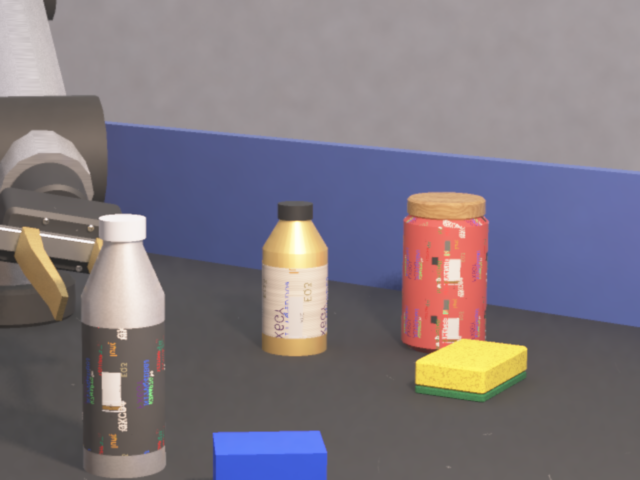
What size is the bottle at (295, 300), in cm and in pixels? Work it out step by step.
True size ≈ 13.1 cm
Opposite edges: (295, 201), (295, 355)
Apparent size = 355 - 201 = 154 px
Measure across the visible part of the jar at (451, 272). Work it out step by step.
True size ≈ 7.1 cm
Opposite edges: (403, 272), (486, 273)
Apparent size = sqrt((486 - 403)^2 + (273 - 272)^2) = 83 px
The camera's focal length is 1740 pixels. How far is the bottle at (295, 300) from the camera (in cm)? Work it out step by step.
Distance = focal length * true size / apparent size = 1740 * 13.1 / 154 = 148.0 cm
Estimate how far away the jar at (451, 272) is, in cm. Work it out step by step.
Distance = focal length * true size / apparent size = 1740 * 7.1 / 83 = 148.8 cm
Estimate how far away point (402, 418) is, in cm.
128.4
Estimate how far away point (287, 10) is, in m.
4.440
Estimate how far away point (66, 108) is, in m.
1.382
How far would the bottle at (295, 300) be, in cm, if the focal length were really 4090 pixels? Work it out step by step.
Distance = focal length * true size / apparent size = 4090 * 13.1 / 154 = 347.9 cm
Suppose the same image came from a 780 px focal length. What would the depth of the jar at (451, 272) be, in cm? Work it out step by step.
Distance = focal length * true size / apparent size = 780 * 7.1 / 83 = 66.7 cm
